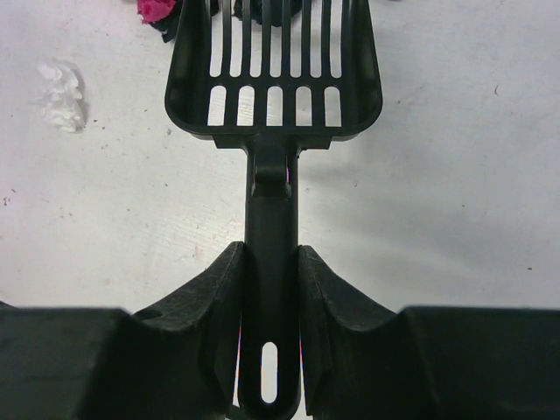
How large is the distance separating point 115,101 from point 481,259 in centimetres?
33.2

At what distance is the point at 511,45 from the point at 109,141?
1.080ft

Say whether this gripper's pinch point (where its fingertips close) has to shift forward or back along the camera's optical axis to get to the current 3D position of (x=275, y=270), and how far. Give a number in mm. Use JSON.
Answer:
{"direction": "back", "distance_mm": 18}

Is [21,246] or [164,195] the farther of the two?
[21,246]

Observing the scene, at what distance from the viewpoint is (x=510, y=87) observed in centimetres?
23.7

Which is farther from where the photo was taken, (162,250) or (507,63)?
(162,250)

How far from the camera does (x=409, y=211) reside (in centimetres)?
26.0

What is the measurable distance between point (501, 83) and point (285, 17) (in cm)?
17.3

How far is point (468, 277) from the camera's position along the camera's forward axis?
25.5cm

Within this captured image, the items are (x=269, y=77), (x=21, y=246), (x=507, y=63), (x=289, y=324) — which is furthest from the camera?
(x=21, y=246)

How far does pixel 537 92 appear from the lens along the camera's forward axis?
9.19 inches

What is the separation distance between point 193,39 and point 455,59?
187 millimetres

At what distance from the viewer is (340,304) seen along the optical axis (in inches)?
3.30

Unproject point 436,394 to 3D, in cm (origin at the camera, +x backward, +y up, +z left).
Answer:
(-3.0, -1.6, -1.4)

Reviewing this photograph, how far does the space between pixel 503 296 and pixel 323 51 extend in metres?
0.22

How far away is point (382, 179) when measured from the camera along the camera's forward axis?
0.861 ft

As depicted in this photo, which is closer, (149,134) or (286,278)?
(286,278)

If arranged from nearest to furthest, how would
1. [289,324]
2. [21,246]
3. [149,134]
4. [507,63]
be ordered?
[289,324] < [507,63] < [149,134] < [21,246]

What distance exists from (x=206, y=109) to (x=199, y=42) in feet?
0.11

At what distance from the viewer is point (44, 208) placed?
339 mm

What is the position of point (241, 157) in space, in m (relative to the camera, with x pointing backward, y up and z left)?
(-0.287, 0.043, 0.031)

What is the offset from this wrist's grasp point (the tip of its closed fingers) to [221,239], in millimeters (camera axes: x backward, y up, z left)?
(-149, -8, 46)

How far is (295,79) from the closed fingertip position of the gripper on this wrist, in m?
0.08

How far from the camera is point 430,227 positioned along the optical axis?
25.8 cm

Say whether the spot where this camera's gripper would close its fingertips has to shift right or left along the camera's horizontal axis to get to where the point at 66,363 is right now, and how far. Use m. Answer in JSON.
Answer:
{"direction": "left", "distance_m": 0.016}

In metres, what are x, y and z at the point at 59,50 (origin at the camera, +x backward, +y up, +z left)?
(-0.318, 0.148, 0.204)

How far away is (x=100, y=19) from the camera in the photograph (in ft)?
1.00
